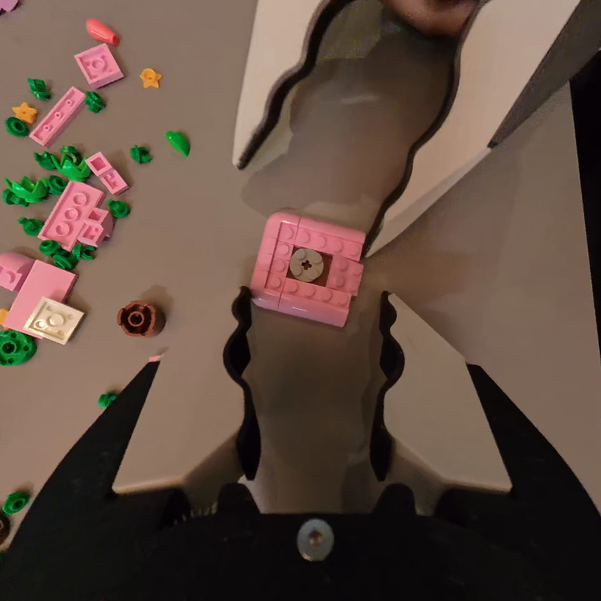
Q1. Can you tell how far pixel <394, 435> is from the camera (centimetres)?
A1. Roughly 6.7cm.

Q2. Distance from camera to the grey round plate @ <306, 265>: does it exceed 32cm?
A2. No.

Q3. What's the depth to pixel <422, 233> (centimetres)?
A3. Roughly 16.2cm.

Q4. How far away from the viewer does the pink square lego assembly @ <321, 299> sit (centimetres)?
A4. Roughly 14.9cm.

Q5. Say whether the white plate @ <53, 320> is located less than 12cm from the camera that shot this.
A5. No.

